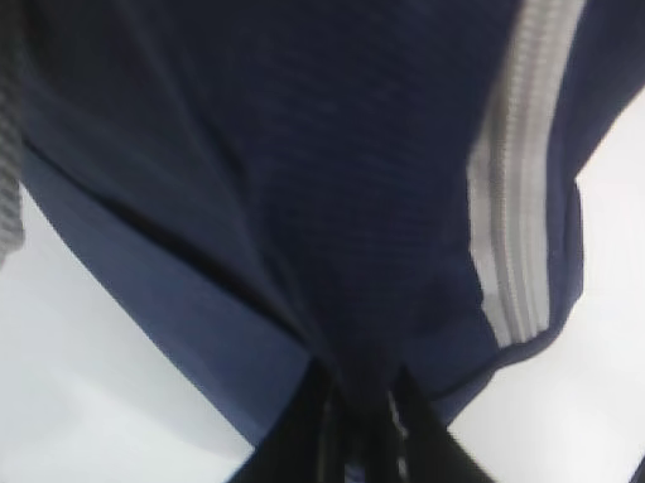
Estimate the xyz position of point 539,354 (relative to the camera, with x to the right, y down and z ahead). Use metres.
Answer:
(0.096, 0.050, 0.272)

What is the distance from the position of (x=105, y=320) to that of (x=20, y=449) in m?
0.057

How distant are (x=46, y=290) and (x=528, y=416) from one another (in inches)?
8.31

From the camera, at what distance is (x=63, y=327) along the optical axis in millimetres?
263

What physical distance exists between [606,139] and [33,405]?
0.934ft

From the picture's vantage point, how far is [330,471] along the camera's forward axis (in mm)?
82

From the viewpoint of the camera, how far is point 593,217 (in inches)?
11.52

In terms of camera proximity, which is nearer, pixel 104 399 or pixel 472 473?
pixel 472 473

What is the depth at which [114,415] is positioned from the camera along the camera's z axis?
255 millimetres

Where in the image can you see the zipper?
[514,223]

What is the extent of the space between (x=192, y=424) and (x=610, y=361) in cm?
18.3

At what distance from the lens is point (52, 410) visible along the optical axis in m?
0.254

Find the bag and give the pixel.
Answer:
(318, 145)

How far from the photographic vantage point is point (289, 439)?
0.086 meters

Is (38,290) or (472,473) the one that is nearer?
(472,473)

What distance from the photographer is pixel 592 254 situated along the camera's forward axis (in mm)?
287

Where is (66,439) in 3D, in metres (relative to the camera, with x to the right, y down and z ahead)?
(-0.101, 0.078, 0.251)

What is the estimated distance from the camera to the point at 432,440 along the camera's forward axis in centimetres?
8.6
